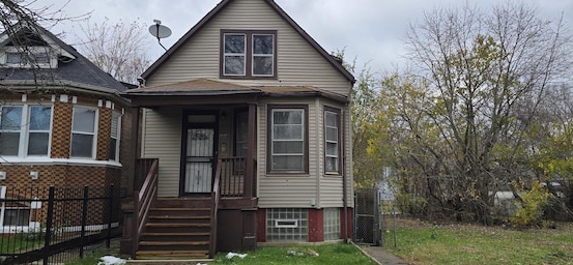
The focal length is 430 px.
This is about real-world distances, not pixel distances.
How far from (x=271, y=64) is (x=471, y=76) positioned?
11.1 meters

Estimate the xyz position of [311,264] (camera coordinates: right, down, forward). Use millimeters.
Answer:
(466, 2475, 8091)

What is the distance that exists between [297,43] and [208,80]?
2.78 metres

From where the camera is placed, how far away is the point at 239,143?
466 inches

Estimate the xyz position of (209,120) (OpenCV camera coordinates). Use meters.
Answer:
(-2.17, -0.34, 12.15)

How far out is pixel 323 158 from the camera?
1148cm

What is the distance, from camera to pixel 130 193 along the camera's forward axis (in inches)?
399

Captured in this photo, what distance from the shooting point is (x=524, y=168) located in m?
19.1

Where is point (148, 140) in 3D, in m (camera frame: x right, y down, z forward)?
(-3.88, 0.22, 12.09)

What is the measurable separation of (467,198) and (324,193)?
10.4 metres

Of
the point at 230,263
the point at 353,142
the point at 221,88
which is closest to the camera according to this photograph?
the point at 230,263

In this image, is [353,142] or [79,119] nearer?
[79,119]

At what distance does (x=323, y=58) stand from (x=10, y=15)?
784 centimetres

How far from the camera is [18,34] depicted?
7.00 meters

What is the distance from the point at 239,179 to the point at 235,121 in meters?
2.27

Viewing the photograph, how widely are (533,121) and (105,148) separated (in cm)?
1776

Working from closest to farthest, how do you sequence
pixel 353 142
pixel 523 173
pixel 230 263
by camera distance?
pixel 230 263
pixel 523 173
pixel 353 142

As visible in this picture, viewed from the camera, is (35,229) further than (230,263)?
Yes

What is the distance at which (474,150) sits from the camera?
1924 centimetres

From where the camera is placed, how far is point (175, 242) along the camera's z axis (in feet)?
30.4

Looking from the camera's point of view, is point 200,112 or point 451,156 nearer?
point 200,112

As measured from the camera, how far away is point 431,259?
9.49 m

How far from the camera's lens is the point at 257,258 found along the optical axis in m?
8.84
